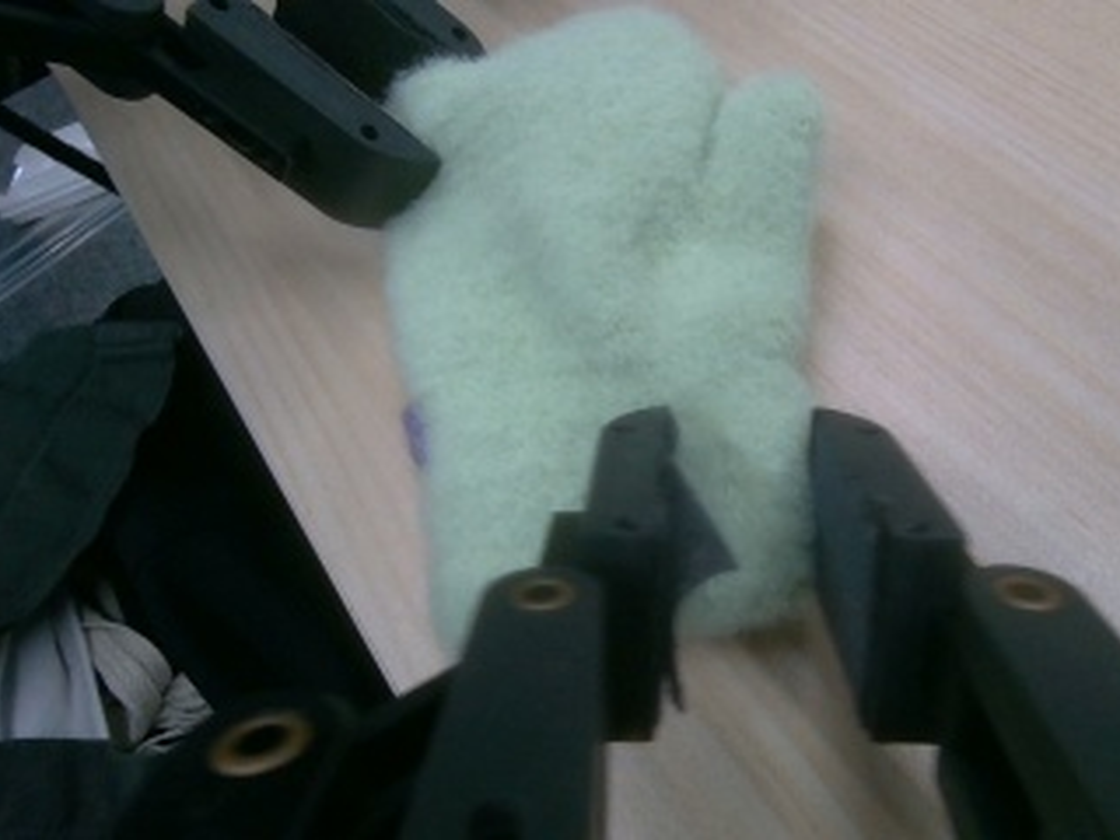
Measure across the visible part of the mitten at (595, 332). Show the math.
Real size ~ 5.9 cm
Opposite edges: (393, 332), (810, 332)
Apparent size = 810 - 393 = 417 px
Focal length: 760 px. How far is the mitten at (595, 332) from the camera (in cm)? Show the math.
Distance = focal length * real size / apparent size = 760 * 5.9 / 417 = 10.8 cm
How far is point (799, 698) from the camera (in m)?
0.108
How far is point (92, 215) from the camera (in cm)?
113.4
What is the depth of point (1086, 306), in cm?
12.3
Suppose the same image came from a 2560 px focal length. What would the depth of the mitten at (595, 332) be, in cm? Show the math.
Distance = focal length * real size / apparent size = 2560 * 5.9 / 417 = 36.2 cm
